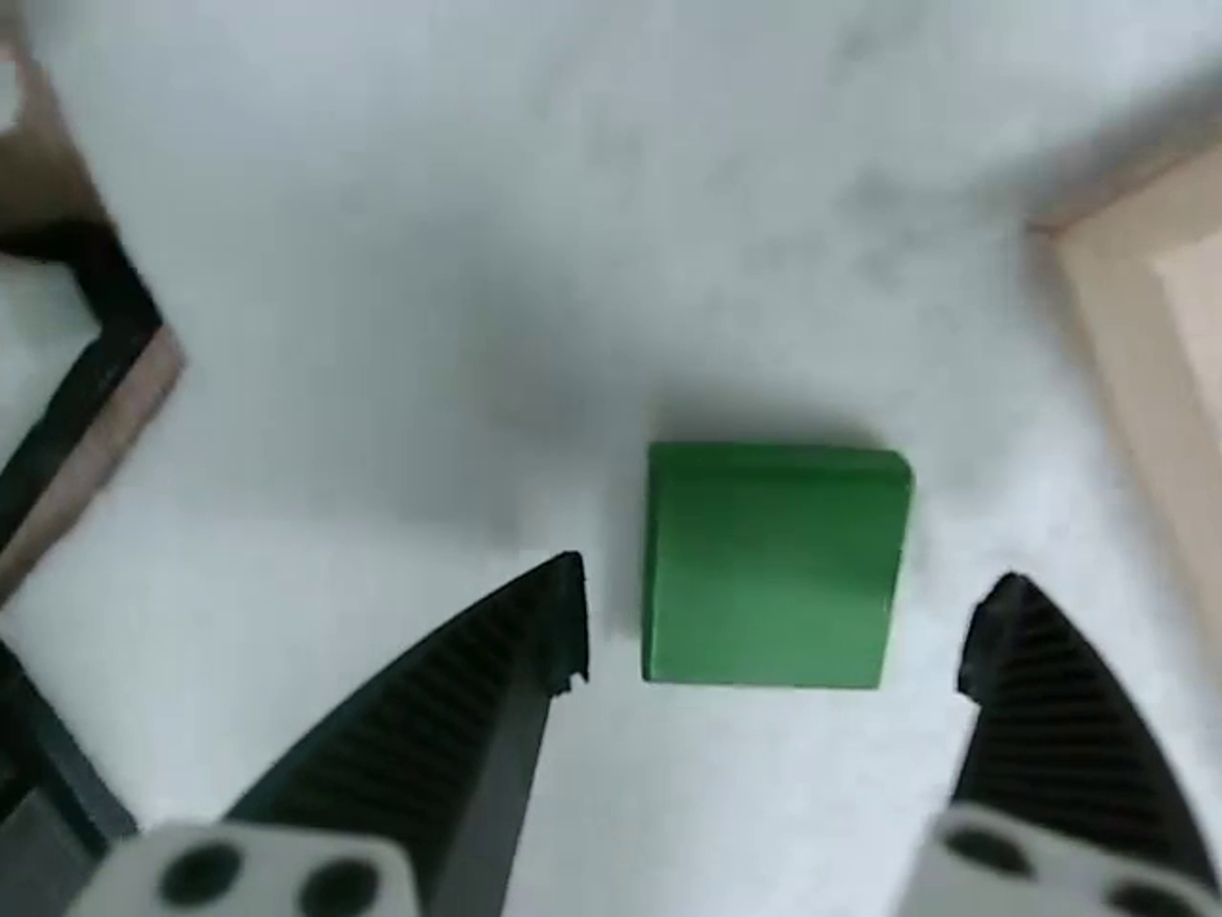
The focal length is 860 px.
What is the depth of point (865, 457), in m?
0.117
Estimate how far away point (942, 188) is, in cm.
10.7
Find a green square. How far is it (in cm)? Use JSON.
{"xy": [772, 562], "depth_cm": 11.8}
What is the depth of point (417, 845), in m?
0.077
